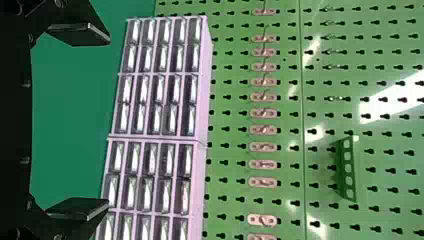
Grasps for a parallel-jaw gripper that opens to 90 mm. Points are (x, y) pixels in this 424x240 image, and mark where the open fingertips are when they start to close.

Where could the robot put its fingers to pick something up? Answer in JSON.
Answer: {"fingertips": [[338, 175], [366, 176]]}

